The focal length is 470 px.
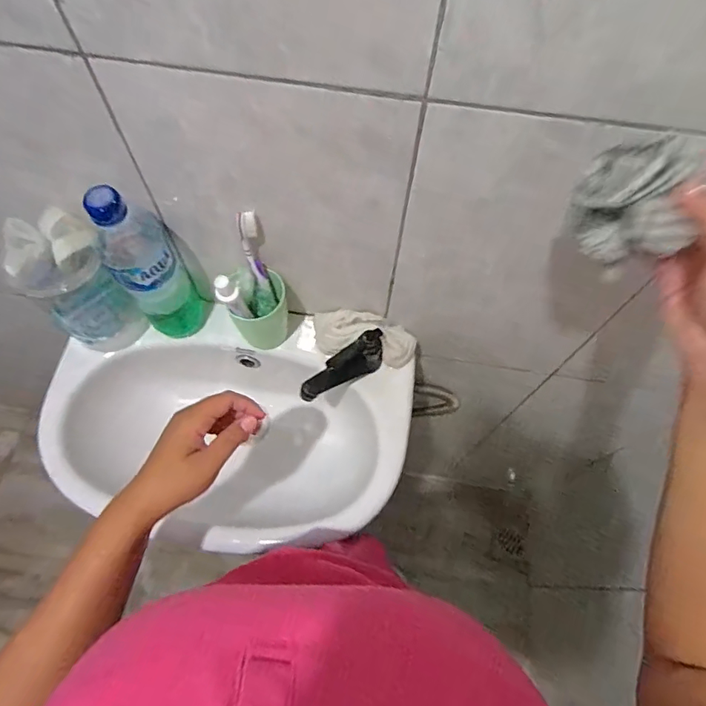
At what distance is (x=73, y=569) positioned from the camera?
1.203 feet

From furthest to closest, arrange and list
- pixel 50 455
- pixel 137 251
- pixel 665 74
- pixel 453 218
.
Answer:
pixel 50 455 > pixel 137 251 > pixel 453 218 > pixel 665 74

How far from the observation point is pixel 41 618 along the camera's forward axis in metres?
0.350

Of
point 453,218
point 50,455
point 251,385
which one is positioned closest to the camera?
point 453,218

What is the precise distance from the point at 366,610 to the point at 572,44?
1.157 ft

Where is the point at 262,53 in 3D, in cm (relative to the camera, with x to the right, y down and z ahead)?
(-6.0, -19.9, 31.3)

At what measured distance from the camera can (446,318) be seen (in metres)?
0.596

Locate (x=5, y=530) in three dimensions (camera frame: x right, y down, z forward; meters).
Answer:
(-0.994, 0.508, 1.347)

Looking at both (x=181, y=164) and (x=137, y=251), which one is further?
(x=137, y=251)

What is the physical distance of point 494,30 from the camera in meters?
0.284

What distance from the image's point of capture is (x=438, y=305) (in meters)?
0.577

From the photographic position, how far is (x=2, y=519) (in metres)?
1.345

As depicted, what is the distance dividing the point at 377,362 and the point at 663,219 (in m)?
0.362

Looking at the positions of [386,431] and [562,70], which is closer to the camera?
[562,70]

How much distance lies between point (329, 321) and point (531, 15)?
37.1 centimetres

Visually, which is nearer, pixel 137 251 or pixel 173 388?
pixel 137 251

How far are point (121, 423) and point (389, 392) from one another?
344mm

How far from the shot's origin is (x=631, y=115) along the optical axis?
0.309m

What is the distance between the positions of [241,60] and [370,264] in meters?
0.241

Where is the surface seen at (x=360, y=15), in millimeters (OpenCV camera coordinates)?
(5, -205, 285)

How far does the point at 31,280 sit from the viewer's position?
1.526ft

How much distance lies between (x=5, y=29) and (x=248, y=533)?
53.7 centimetres

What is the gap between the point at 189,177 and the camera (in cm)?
44.7
